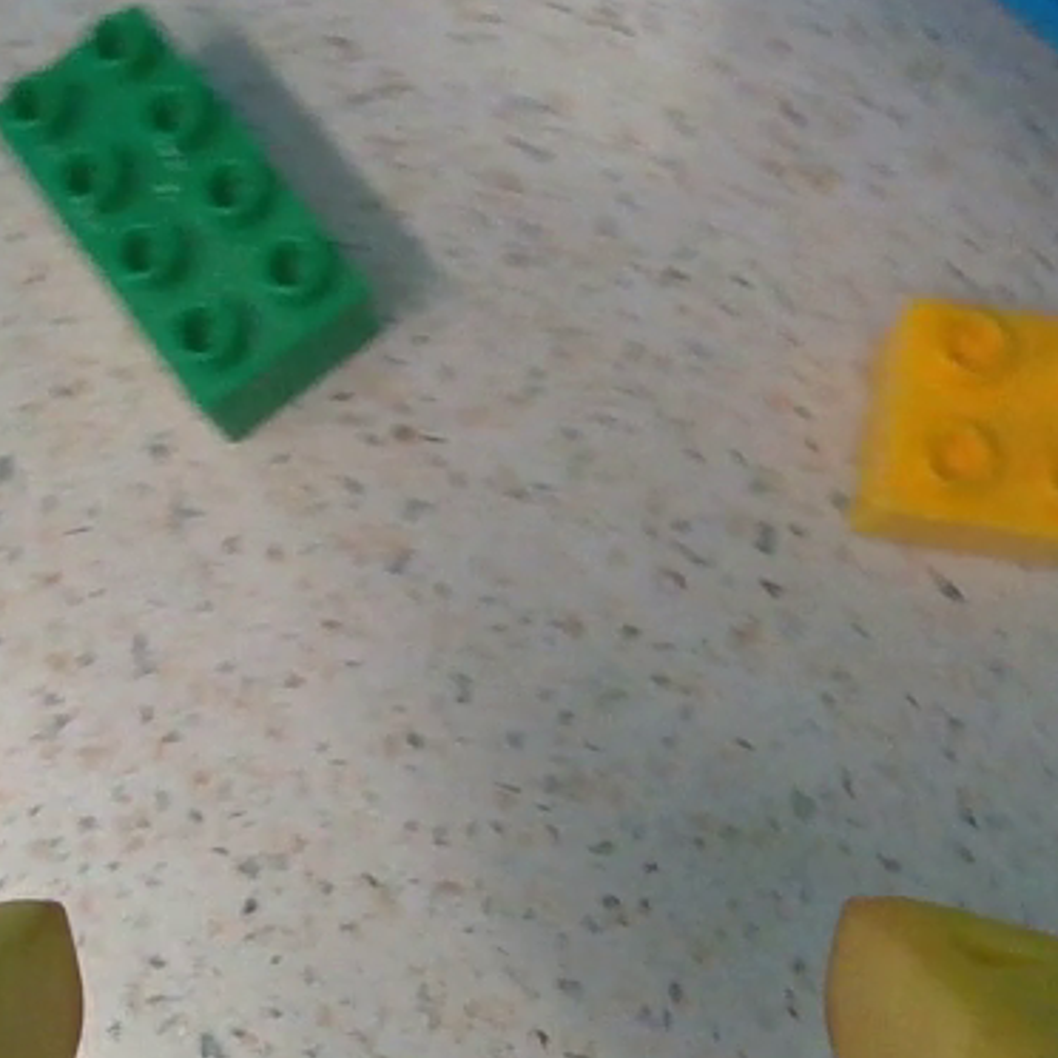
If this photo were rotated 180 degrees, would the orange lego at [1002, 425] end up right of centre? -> no
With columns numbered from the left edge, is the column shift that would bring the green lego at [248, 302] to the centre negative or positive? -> positive
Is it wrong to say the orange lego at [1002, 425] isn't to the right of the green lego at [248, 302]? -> yes
